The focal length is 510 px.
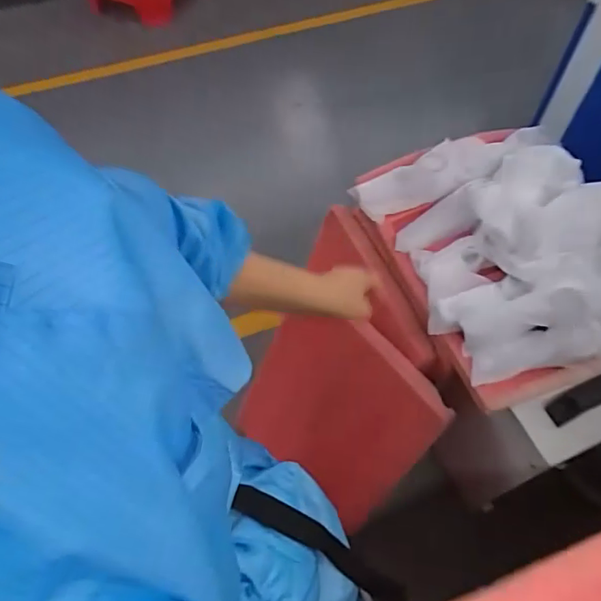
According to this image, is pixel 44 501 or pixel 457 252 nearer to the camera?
pixel 44 501

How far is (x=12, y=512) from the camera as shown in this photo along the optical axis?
16.5cm

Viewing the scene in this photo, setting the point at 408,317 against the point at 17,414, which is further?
the point at 408,317

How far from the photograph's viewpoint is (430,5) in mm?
2105

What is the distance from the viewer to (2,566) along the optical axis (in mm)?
168

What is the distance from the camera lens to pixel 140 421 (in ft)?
0.661

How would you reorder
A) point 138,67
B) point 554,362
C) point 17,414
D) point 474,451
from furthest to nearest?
point 138,67 > point 474,451 > point 554,362 > point 17,414

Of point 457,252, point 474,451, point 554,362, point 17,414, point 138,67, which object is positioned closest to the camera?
point 17,414

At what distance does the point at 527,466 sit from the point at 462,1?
6.954 ft

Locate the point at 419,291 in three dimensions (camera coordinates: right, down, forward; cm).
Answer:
(18.6, -1.6, 79.7)

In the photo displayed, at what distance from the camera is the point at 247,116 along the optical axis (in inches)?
82.22

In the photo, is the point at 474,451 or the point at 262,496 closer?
the point at 262,496

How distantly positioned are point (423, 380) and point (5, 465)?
701 millimetres

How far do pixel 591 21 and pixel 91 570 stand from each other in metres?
1.074

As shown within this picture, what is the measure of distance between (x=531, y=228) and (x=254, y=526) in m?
0.531

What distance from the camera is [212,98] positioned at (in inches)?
80.69

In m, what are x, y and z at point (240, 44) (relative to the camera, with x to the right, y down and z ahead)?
(-0.240, -1.024, 1.940)

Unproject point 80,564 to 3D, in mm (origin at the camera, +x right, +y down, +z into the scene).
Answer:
(-75, 90, 182)

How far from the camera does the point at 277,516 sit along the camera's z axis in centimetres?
43.8

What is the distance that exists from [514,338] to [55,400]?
65.2cm

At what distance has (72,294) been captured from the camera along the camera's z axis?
18.4cm

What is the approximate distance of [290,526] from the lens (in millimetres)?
441

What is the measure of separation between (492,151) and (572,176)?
0.131 metres
